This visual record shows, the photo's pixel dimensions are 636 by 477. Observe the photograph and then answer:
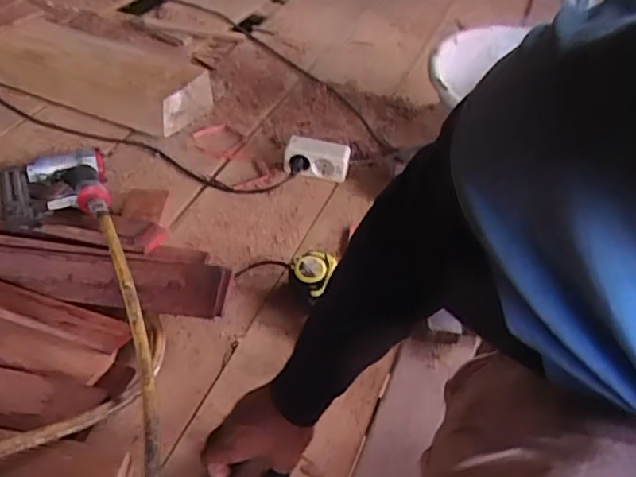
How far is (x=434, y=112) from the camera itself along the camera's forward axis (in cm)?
129.3

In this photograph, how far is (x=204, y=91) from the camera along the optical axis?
1152 mm

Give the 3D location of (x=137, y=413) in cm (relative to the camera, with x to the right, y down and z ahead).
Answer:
(-20.9, 20.2, 69.1)

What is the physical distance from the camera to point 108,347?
706mm

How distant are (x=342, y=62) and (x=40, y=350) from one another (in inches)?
38.03

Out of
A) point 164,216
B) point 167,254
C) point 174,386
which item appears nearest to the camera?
point 174,386

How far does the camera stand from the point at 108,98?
1110mm

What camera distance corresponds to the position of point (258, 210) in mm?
992

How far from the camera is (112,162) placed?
0.995 meters

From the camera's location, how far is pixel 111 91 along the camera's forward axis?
1114 millimetres

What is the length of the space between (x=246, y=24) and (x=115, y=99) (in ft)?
1.729

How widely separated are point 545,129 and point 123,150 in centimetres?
92.0

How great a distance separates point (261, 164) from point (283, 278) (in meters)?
0.268

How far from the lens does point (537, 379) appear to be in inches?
12.49

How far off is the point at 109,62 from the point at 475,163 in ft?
3.392

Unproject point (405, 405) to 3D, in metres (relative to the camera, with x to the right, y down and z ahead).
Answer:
(0.108, 0.206, 0.749)

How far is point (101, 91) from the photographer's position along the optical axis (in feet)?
3.658

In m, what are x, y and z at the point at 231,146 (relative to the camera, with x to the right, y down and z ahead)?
(-0.158, -0.168, 1.099)

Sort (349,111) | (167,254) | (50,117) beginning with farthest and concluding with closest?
1. (349,111)
2. (50,117)
3. (167,254)

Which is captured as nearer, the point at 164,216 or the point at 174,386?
the point at 174,386

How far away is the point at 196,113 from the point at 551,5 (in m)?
1.344

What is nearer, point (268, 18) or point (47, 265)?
point (47, 265)

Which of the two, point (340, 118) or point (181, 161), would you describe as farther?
point (340, 118)
